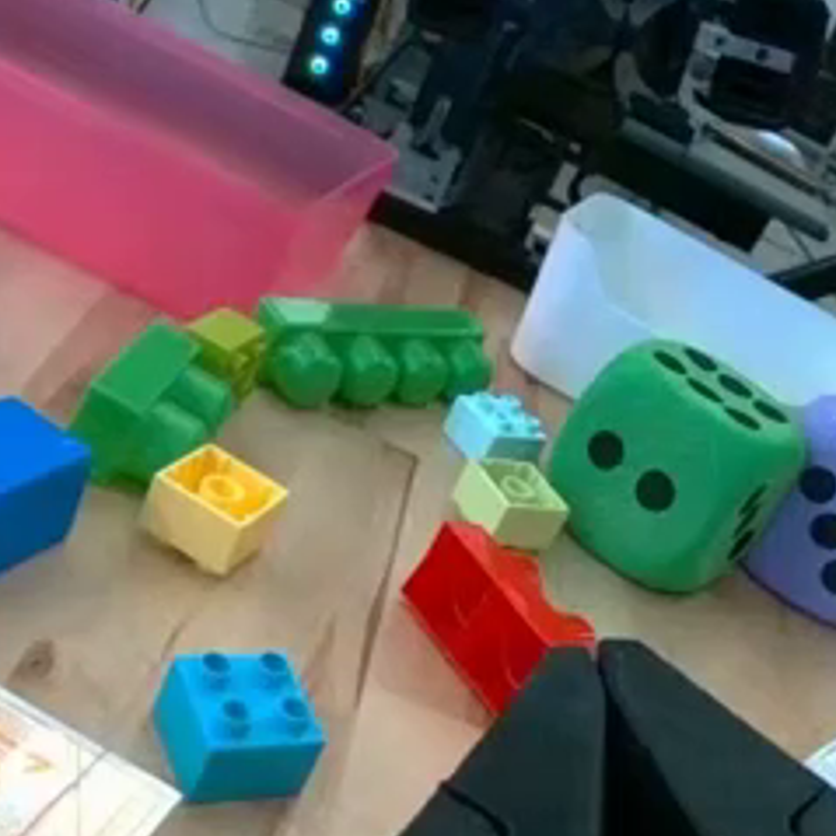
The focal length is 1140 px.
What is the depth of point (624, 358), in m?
0.46
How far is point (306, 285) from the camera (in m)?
0.56
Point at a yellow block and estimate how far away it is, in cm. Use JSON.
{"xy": [215, 501], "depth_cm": 34.6}
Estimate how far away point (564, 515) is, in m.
0.45
